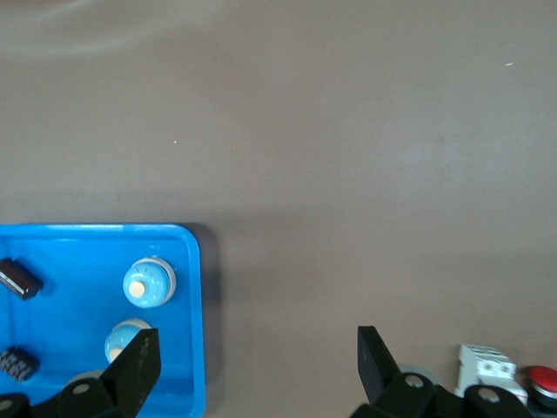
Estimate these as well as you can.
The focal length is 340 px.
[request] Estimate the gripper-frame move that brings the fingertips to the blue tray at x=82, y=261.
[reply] left by 10.3 in; down by 1.8 in; forward by 11.8 in
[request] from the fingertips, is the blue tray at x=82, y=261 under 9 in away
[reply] no
